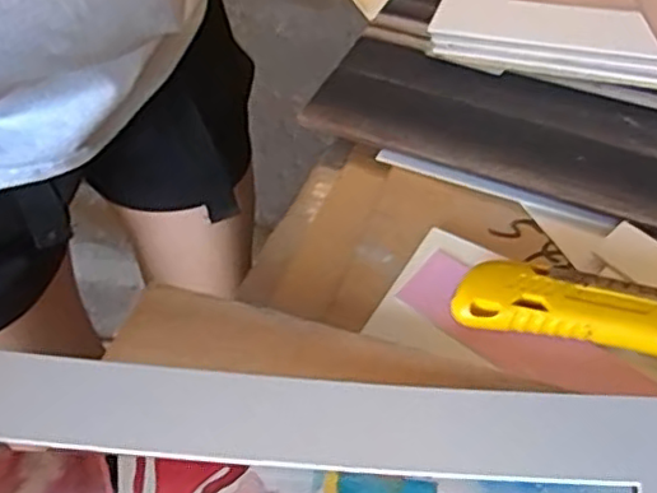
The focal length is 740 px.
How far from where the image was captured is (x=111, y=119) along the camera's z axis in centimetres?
49.0

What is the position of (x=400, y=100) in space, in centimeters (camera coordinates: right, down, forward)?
(4.2, -8.2, 42.2)

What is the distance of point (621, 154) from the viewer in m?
0.38

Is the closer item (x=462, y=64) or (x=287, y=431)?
(x=287, y=431)

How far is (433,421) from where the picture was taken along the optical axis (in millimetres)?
295

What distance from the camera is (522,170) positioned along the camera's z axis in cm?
38.2

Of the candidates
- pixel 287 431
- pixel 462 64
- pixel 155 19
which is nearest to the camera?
pixel 287 431

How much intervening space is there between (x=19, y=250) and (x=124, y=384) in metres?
0.26

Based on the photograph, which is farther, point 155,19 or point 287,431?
point 155,19

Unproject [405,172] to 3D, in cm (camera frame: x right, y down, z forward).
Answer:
(4.3, -3.9, 40.0)

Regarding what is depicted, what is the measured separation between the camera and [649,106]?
39.2 centimetres

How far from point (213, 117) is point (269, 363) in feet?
0.98

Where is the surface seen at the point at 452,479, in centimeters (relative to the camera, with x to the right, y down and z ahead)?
(4.9, 9.1, 27.9)

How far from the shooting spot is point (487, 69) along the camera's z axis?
0.43 meters

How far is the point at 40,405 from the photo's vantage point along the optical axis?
11.90 inches

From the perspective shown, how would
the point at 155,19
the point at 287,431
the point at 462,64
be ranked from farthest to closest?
1. the point at 462,64
2. the point at 155,19
3. the point at 287,431

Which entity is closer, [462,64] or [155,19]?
[155,19]

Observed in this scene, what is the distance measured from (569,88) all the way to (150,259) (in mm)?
387

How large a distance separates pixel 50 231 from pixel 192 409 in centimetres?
27.1

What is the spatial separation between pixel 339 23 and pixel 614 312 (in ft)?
4.96

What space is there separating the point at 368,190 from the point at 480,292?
0.342ft

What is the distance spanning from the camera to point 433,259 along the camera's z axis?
0.36 meters

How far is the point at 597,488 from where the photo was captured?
0.27 metres
